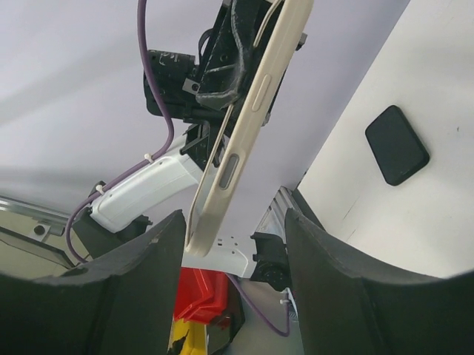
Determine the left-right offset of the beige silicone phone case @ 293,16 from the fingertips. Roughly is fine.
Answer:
Something like 1 in to the right.
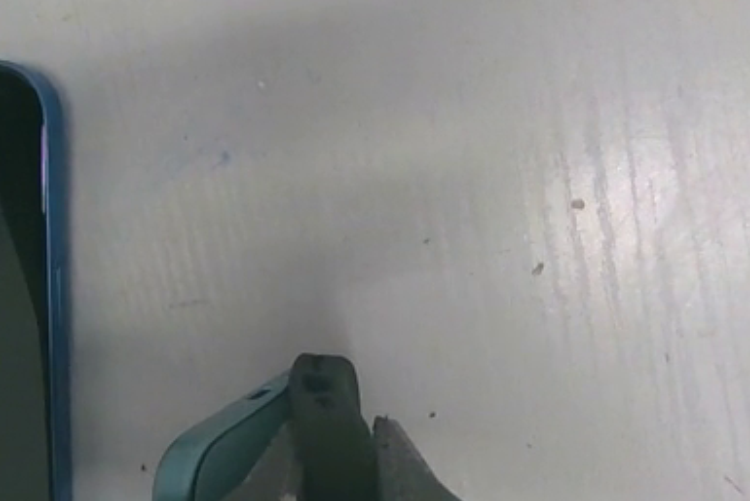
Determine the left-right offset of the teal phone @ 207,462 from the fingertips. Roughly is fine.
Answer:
Something like 1 in to the left.
